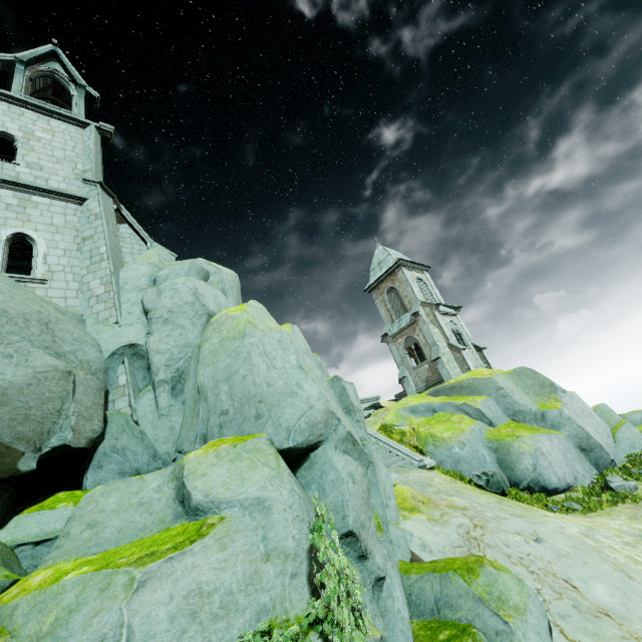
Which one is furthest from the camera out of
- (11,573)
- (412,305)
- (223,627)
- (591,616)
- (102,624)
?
(412,305)

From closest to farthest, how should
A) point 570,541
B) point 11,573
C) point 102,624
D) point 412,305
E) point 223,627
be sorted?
point 102,624 < point 223,627 < point 11,573 < point 570,541 < point 412,305

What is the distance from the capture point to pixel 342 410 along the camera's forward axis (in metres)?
8.73

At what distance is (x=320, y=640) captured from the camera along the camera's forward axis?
12.1 ft

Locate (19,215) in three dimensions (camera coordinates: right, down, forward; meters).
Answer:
(-10.67, -3.75, 11.36)

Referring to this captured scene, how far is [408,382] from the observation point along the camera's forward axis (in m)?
30.9

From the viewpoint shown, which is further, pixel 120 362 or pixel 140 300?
pixel 140 300

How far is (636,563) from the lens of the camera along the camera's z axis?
8320 millimetres

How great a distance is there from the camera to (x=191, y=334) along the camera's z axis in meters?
10.1

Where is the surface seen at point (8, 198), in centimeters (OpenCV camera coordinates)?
(-1115, -438, 1145)

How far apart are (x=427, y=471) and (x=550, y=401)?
1053 cm

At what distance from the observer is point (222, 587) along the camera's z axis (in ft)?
12.6

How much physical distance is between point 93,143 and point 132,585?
17763mm

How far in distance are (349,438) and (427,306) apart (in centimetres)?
2656

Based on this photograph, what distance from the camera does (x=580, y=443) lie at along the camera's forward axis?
17609 millimetres

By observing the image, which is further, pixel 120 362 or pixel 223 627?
pixel 120 362

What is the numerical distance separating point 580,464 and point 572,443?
1094mm

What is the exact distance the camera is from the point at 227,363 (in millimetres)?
7070

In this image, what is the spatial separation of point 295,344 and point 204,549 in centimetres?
435

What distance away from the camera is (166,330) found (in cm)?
1000

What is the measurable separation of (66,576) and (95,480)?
12.6 feet

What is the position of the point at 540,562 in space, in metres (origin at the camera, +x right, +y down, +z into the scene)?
(5.59, 6.15, 8.18)

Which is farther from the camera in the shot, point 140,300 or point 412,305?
point 412,305
